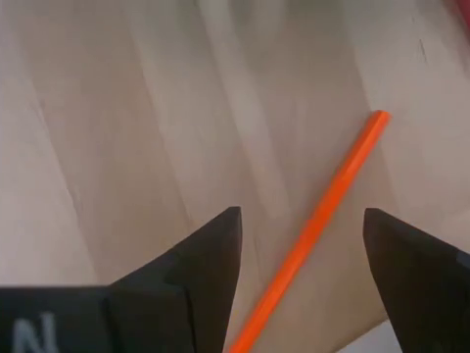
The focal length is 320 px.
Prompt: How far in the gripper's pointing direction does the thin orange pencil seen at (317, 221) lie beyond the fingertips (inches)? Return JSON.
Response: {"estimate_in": 1.3}

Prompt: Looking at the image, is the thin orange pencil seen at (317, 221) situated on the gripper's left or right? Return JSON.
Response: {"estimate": "right"}

